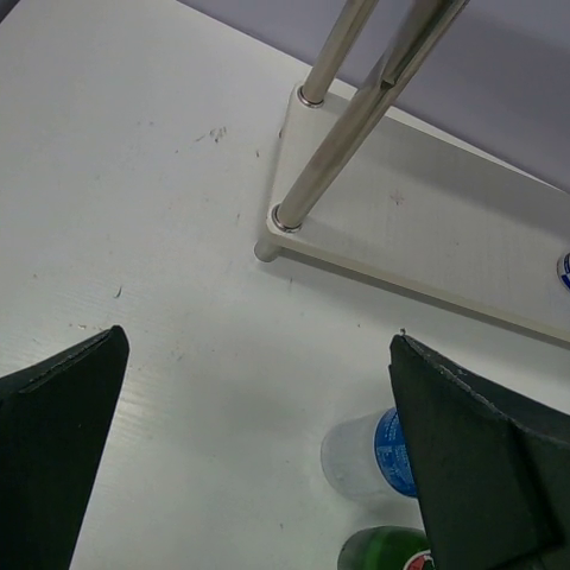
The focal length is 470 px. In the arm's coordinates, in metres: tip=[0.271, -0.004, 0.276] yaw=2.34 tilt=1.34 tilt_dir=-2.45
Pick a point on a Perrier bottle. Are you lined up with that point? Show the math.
Perrier bottle: at (384, 546)
Going straight down, the gripper lands at: (156, 442)
Error right in the image ≈ 0.166 m
Error up in the image ≈ -0.072 m
Image right, in the arm's axes = (cos(yaw), sin(yaw)) = (cos(2.34), sin(2.34)) = (-0.696, 0.718)
Image up, in the arm's axes = (-sin(yaw), cos(yaw)) = (-0.718, -0.696)
Move = error right · image right + error up · image up = 0.166 · (-0.696, 0.718) + (-0.072) · (-0.718, -0.696) = (-0.064, 0.169) m
Target = tip + move = (0.271, -0.004) + (-0.064, 0.169) = (0.207, 0.165) m
Distance to move = √((-0.064)² + 0.169²) = 0.181 m
Lined up (within 0.02 m)? 0.181 ≥ 0.02, so no
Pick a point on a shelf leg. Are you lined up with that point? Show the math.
Shelf leg: at (428, 20)
Going straight down, the gripper lands at: (156, 442)
Error right in the image ≈ 0.080 m
Error up in the image ≈ 0.177 m
Image right, in the arm's axes = (cos(yaw), sin(yaw)) = (cos(2.34), sin(2.34)) = (-0.696, 0.718)
Image up, in the arm's axes = (-sin(yaw), cos(yaw)) = (-0.718, -0.696)
Move = error right · image right + error up · image up = 0.080 · (-0.696, 0.718) + 0.177 · (-0.718, -0.696) = (-0.183, -0.066) m
Target = tip + move = (0.271, -0.004) + (-0.183, -0.066) = (0.088, -0.070) m
Distance to move = √((-0.183)² + (-0.066)²) = 0.195 m
Lined up (within 0.02 m)? 0.195 ≥ 0.02, so no
